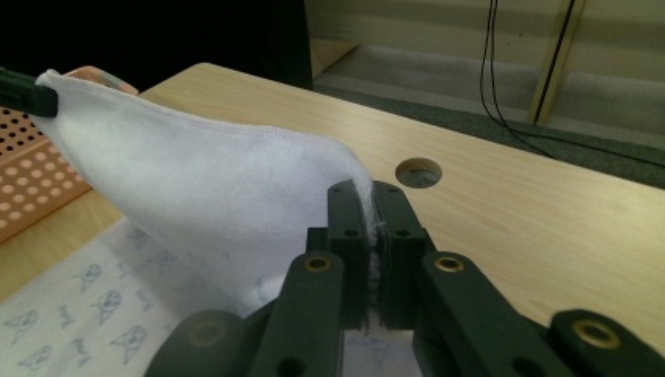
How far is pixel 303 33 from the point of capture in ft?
4.567

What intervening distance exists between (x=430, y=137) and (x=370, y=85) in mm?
1524

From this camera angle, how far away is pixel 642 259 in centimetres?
26.0

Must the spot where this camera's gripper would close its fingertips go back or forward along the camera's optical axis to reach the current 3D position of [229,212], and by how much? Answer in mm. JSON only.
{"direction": "forward", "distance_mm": 25}

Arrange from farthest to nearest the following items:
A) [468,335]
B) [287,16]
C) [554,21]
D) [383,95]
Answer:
[383,95] → [287,16] → [554,21] → [468,335]

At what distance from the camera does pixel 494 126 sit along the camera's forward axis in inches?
55.92

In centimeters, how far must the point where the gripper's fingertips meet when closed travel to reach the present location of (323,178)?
2.0

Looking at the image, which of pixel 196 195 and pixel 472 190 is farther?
pixel 472 190

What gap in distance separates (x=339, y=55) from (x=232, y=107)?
176.9 centimetres

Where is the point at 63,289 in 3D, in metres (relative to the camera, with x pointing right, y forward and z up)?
(-0.262, 0.330, -0.099)

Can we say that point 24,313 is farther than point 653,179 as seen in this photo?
No

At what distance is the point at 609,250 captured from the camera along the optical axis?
27.0 cm

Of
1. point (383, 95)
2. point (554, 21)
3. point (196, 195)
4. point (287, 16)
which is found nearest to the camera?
point (196, 195)

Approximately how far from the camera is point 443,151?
1.272 feet

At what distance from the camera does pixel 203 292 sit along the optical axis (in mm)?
301

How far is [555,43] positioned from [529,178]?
110.0 centimetres

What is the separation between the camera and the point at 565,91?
149.4 centimetres

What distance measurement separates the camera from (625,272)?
25.5 centimetres

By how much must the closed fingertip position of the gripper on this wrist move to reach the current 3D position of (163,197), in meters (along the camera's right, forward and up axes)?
(-0.089, 0.051, 0.002)

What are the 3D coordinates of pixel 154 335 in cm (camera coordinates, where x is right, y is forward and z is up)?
(-14.6, 27.9, -12.1)

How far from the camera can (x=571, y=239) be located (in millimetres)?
282

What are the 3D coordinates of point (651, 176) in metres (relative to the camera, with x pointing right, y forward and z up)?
(1.068, 1.131, 0.038)

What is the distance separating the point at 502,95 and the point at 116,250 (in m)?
1.627

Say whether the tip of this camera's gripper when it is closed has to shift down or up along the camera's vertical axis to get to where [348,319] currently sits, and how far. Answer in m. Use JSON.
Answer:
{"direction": "down", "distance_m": 0.024}

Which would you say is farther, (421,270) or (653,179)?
(653,179)

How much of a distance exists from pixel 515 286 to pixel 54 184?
1.661 ft

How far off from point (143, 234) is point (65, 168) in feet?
0.485
